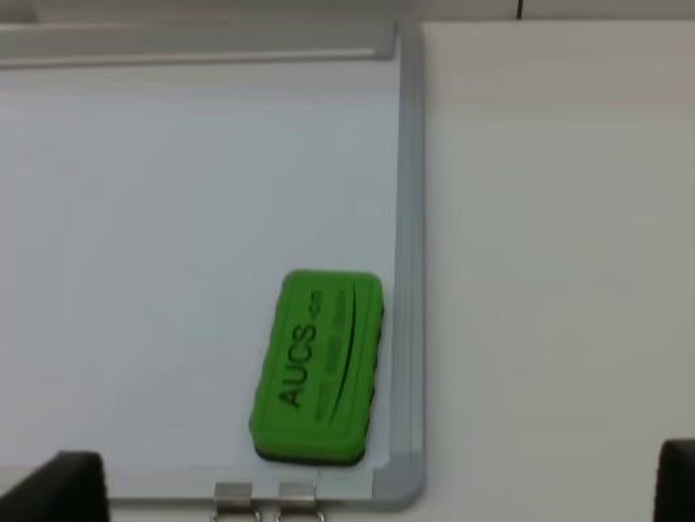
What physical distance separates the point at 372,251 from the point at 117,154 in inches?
7.67

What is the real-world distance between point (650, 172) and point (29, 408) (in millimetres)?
395

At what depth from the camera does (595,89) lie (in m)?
0.57

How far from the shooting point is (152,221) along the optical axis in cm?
51.3

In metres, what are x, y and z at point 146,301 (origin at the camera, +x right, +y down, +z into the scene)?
(-0.117, 0.024, 0.473)

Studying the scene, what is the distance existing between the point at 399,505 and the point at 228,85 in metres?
0.34

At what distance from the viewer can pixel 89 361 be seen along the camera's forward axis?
1.481 ft

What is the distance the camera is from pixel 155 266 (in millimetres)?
489

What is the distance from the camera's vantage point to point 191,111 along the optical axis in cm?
57.7

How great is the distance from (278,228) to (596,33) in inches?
11.48

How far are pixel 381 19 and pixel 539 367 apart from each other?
0.33 m

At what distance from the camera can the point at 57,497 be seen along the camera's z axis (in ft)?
0.33

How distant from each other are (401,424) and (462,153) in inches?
8.17

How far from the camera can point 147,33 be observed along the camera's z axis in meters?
0.64

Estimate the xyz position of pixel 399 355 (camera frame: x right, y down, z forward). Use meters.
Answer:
(0.028, 0.052, 0.437)

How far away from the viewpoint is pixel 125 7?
0.67m

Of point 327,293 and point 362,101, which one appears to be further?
point 362,101

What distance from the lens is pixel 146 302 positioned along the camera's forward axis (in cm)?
47.2

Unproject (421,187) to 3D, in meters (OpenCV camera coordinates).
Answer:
(0.048, -0.047, 0.518)

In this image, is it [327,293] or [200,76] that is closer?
[327,293]

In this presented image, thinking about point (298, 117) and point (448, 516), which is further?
point (298, 117)
